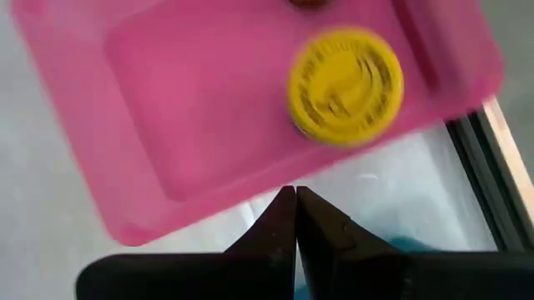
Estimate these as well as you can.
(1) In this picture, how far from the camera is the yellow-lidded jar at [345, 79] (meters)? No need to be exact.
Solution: 0.11 m
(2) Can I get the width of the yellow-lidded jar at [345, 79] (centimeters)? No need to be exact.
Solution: 4 cm
